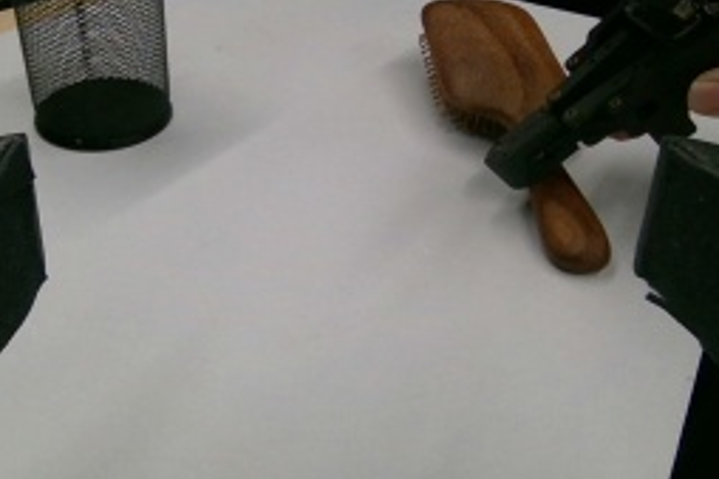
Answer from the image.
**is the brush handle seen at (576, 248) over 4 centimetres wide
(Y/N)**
N

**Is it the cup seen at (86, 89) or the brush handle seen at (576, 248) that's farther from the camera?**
the cup

